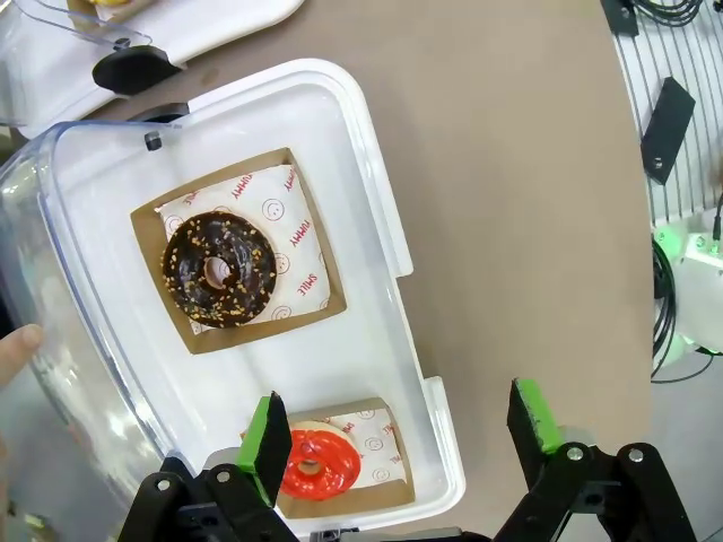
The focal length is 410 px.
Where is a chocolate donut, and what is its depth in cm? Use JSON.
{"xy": [221, 236], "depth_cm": 29.7}
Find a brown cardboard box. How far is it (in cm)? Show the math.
Position in the image: (147, 220)
Opposite edges: (208, 175), (270, 336)
Span in the image = √((270 - 208)² + (336 - 175)²) = 173 px
Physical span ≈ 13.6 cm
Depth = focal length · physical span / span in the image = 410 · 13.6 / 173 = 32.2 cm
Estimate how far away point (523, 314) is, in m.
0.352
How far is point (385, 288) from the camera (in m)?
0.335
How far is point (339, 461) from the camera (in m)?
0.358
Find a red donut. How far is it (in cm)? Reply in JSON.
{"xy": [324, 462], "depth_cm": 35.6}
